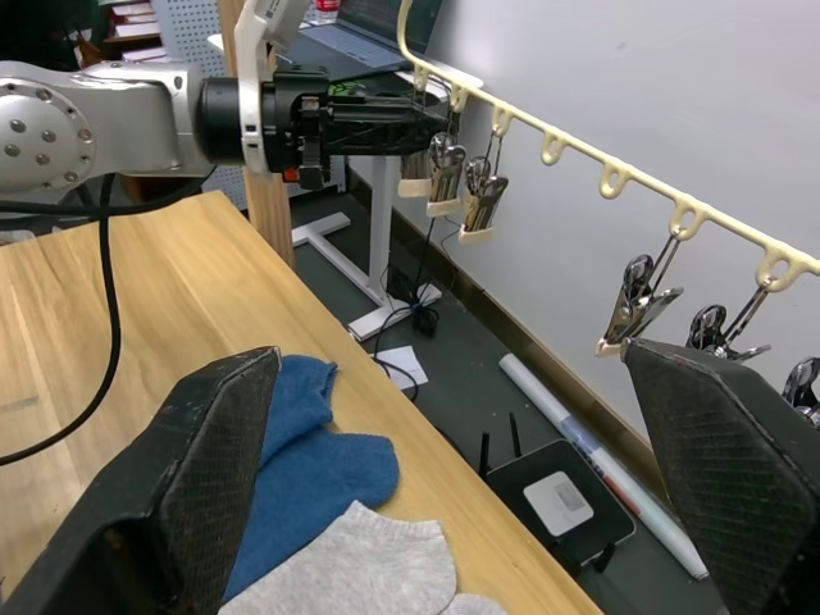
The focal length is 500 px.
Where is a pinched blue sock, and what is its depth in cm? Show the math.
Pixel: (326, 470)
Opposite edges: (270, 460), (317, 536)
Apparent span = √((317 − 270)² + (536 − 460)²) = 89 px
Real span ≈ 7.1 cm
Distance = focal length × real span ÷ apparent span = 500 × 7.1 ÷ 89 = 39.9 cm
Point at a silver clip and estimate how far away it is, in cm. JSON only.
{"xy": [638, 306], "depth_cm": 26.4}
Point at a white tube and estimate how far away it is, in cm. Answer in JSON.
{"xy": [619, 481], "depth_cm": 106.9}
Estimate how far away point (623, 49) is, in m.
0.86
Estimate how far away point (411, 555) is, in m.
0.36
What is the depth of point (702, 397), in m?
0.08
